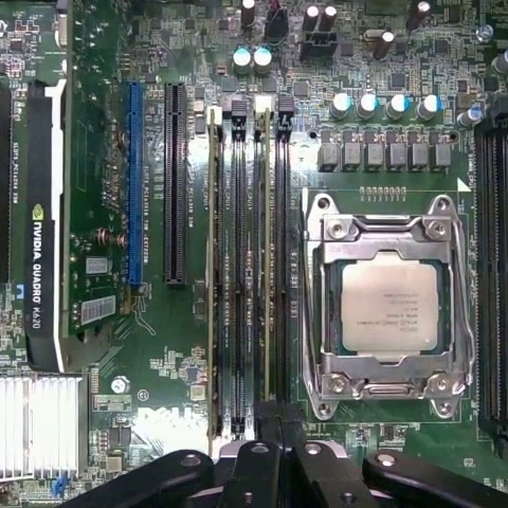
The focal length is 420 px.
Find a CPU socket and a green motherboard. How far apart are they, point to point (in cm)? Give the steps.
CPU socket: pixel (385, 328), depth ≈ 18.6 cm
Green motherboard: pixel (187, 205), depth ≈ 19.2 cm
Gap across the image ≈ 10.4 cm
Depth gap = 19.2 - 18.6 = 0.6 cm
Distance = √(gap across the image² + depth gap²) = √(10.4² + 0.6²) = 10.4 cm
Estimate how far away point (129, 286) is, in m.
0.185
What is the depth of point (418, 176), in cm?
19.5
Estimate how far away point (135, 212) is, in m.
0.188
